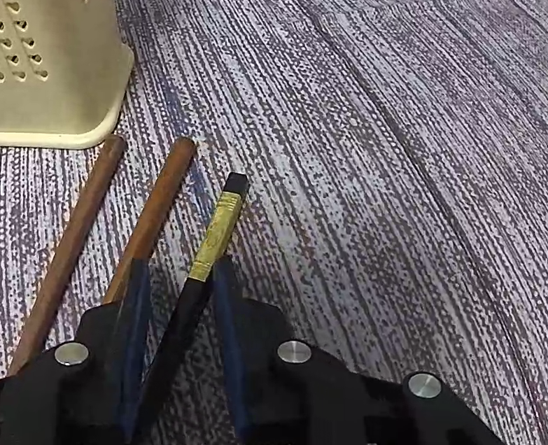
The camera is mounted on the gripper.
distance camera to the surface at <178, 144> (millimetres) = 154
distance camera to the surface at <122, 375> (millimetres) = 76
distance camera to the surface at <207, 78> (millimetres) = 174
